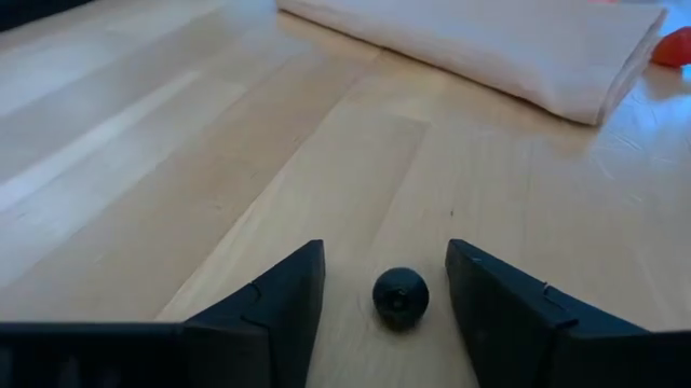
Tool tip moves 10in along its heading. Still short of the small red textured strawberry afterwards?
No
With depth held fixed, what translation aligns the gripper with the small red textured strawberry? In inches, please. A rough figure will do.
Right: 7in / up: 3in
